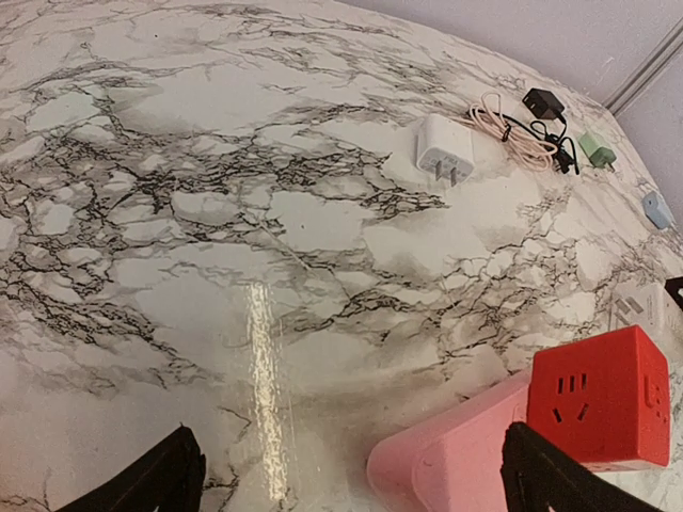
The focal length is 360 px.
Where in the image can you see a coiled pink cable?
(518, 140)

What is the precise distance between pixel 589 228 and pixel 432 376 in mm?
257

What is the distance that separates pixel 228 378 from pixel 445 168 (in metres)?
0.201

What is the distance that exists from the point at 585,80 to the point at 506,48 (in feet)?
0.694

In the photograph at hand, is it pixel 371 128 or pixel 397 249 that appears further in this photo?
pixel 371 128

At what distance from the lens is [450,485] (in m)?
0.118

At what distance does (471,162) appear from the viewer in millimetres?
244

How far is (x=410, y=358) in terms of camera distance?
7.42 inches

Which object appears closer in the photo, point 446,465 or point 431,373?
point 446,465

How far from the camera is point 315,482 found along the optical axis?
145 mm

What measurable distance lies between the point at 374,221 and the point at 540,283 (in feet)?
0.459

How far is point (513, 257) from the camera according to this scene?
25.1cm

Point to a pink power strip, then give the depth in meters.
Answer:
(449, 460), 0.121 meters

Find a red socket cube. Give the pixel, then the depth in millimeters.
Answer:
(604, 396), 118 millimeters

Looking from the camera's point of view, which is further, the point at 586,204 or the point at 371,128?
the point at 586,204

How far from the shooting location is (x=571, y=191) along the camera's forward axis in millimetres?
333

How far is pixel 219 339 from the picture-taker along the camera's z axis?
6.38 inches

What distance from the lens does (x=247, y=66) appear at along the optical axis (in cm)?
26.0

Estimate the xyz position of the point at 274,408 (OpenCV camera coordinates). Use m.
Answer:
(-0.034, 0.067, 0.156)

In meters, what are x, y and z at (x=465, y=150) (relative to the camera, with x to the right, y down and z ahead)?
(0.087, -0.083, 0.249)
